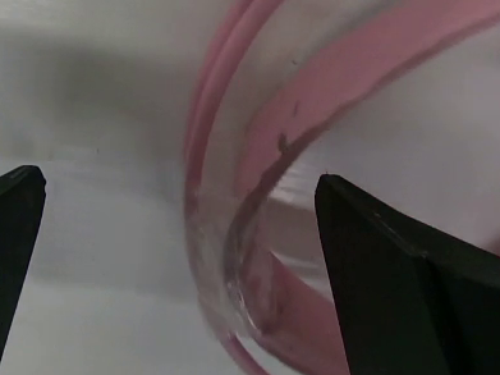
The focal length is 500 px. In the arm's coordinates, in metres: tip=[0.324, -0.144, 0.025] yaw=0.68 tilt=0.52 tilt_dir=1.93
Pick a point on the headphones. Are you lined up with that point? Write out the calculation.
Headphones: at (329, 76)
Where the gripper would land: (169, 158)
Offset right in the image ≈ 0.047 m
Offset up in the image ≈ 0.028 m
Image right, in the arm's axes = (cos(yaw), sin(yaw)) = (cos(0.68), sin(0.68)) = (0.778, 0.629)
Image up, in the arm's axes = (-sin(yaw), cos(yaw)) = (-0.629, 0.778)
Move = offset right * image right + offset up * image up = 0.047 * (0.778, 0.629) + 0.028 * (-0.629, 0.778) = (0.019, 0.051) m
Goal = tip + move = (0.324, -0.144) + (0.019, 0.051) = (0.343, -0.093) m
Distance to move = sqrt(0.019^2 + 0.051^2) = 0.054 m
Lined up (within 0.02 m)? 0.054 >= 0.02, so no
